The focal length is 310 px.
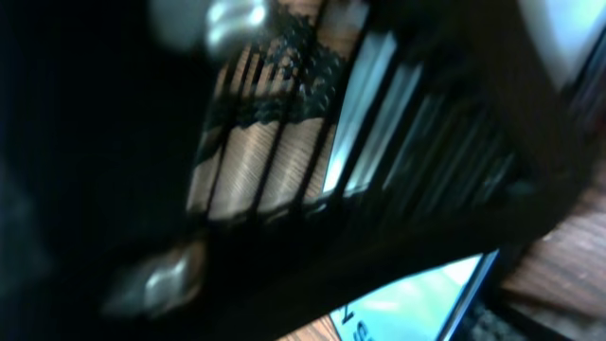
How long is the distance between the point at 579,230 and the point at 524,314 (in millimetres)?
22

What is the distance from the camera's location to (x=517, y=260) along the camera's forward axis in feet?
0.249

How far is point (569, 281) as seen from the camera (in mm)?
68

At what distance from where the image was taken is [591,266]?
6.5cm

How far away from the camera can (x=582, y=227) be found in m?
0.065

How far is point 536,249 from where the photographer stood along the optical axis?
0.072 m

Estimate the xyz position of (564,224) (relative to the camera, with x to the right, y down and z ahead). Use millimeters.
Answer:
(59, 12, 67)

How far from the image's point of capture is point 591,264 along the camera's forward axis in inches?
2.55

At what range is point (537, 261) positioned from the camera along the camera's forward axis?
72 millimetres

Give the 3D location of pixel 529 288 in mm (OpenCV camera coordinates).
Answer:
(56, 29, 74)

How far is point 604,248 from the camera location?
0.206 feet

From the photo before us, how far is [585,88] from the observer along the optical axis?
0.061m

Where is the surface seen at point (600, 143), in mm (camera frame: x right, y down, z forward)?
(60, -5, 61)
